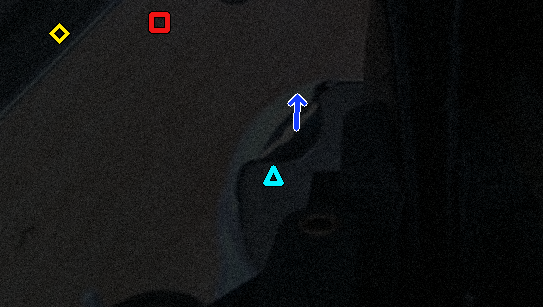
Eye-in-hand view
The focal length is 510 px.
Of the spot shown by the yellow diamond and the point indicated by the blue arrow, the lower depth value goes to the point indicated by the blue arrow.
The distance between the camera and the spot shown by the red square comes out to 47.2 cm.
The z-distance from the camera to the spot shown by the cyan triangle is 27.0 cm.
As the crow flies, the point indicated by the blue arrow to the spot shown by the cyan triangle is 4.6 cm.
